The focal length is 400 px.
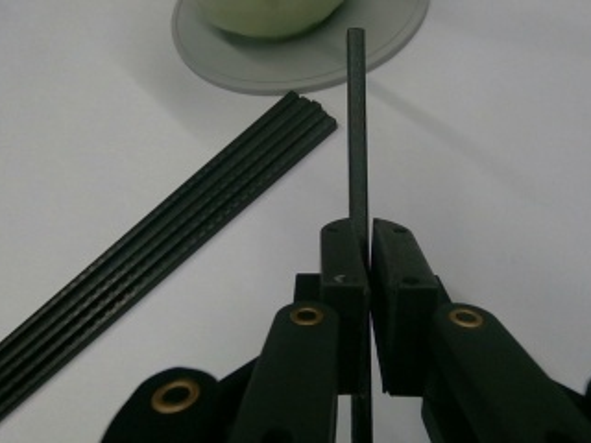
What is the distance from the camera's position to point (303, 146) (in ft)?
0.631

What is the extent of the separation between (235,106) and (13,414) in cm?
16.8

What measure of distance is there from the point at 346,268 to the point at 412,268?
0.043 ft

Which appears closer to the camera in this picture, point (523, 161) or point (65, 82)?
point (523, 161)

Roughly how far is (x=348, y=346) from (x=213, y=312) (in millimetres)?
103

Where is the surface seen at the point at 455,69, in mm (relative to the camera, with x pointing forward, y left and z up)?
(202, -83, 79)

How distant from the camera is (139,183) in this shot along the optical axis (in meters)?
0.206

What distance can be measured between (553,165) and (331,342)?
15.6 cm

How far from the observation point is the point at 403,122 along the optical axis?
193mm

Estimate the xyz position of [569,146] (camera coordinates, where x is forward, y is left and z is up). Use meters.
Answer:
(0.170, -0.122, 0.033)

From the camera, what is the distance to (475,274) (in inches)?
6.06

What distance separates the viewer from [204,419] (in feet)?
0.171

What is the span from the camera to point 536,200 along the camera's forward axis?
162 millimetres

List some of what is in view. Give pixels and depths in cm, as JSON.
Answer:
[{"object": "grey plate", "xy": [228, 63], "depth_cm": 22.8}, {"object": "single thin black rod", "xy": [357, 119], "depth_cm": 11.6}]

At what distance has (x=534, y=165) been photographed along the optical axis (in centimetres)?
17.0

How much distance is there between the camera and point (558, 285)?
0.146 metres

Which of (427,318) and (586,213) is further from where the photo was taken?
(586,213)

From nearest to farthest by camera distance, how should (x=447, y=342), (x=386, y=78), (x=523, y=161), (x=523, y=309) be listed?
(x=447, y=342)
(x=523, y=309)
(x=523, y=161)
(x=386, y=78)
